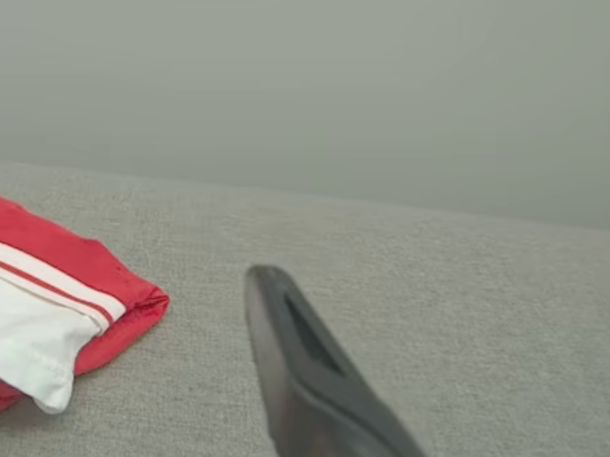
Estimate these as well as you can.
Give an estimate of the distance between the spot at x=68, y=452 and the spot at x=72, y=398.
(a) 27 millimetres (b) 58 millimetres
a

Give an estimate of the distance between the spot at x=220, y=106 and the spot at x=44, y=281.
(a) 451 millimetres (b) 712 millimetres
a

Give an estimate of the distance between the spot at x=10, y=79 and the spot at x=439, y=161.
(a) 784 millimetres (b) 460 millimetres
b

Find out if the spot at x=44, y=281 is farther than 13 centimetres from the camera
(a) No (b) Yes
b

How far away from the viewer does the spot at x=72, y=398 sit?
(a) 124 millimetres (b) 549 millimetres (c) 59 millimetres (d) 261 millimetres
d

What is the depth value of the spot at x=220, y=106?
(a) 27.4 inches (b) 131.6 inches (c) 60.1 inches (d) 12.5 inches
a

